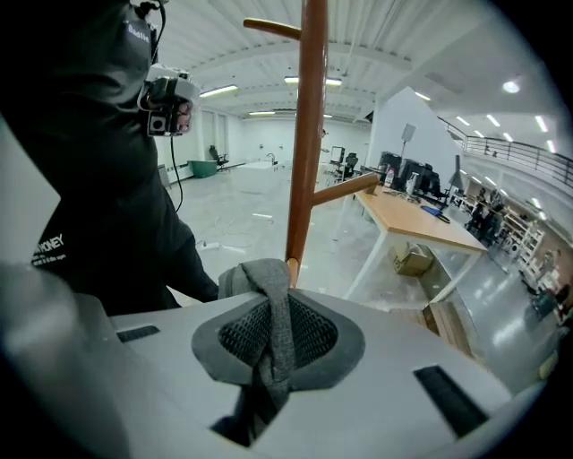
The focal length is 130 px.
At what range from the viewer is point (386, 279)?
1191mm

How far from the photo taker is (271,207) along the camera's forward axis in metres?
2.411

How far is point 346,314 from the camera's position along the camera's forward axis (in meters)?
0.066

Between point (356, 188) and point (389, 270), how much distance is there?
1.688 metres

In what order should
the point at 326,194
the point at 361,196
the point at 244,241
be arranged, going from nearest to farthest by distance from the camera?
1. the point at 326,194
2. the point at 361,196
3. the point at 244,241

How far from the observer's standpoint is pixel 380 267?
132.8cm

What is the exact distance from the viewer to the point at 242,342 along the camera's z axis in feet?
0.214

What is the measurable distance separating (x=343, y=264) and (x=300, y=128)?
148.4cm

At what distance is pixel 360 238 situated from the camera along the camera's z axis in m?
1.795

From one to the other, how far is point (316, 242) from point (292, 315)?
1623 millimetres

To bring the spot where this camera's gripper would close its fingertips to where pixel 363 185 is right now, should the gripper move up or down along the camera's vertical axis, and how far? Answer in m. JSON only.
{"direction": "up", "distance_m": 0.102}

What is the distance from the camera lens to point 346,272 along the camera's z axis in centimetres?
127.0

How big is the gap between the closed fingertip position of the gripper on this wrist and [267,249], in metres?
1.405

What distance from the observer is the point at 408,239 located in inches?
20.46

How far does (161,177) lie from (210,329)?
418.0 cm

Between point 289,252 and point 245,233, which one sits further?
point 245,233

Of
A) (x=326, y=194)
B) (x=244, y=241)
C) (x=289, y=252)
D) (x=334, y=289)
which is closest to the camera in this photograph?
(x=326, y=194)

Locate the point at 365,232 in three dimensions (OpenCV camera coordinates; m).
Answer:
(1.274, 0.109, 1.936)

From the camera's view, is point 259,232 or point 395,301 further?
point 259,232

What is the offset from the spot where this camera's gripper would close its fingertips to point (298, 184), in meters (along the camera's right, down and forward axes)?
(0.024, -0.104, 0.055)

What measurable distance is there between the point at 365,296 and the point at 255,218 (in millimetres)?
1735

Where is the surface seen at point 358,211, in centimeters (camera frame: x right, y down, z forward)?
(154.3, -30.3, 260.7)

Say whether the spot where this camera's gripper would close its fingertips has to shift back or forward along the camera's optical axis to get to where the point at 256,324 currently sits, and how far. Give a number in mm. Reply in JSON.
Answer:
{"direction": "back", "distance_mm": 29}

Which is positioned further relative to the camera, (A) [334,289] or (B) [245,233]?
(B) [245,233]

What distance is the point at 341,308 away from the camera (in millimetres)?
72

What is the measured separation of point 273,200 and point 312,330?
2709mm

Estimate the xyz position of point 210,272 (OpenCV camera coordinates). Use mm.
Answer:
(-684, 440, 1132)
